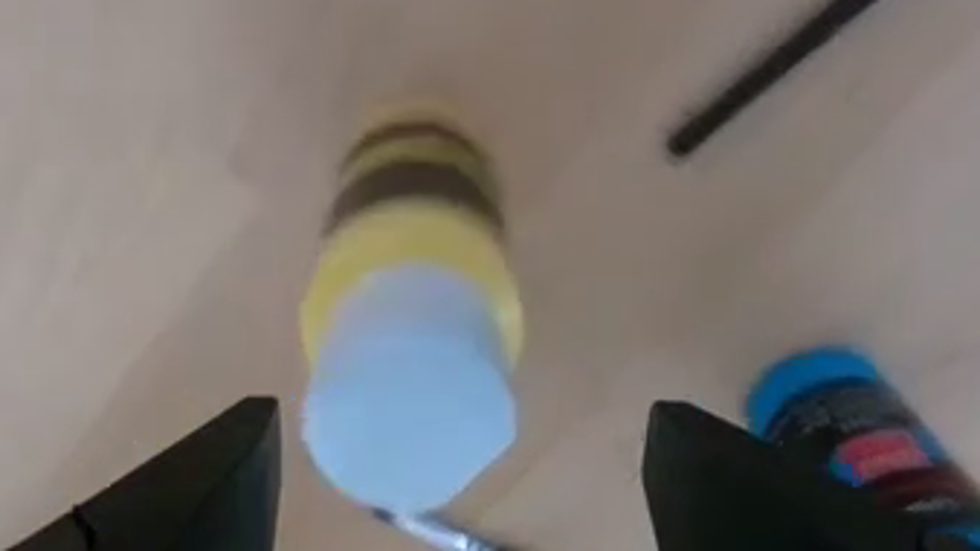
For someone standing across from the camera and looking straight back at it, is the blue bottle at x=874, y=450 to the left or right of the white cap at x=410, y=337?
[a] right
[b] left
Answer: b
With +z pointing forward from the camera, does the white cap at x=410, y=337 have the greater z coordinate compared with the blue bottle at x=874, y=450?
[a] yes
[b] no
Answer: b
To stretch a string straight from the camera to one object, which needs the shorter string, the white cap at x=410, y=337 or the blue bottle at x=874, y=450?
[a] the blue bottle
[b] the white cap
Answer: b
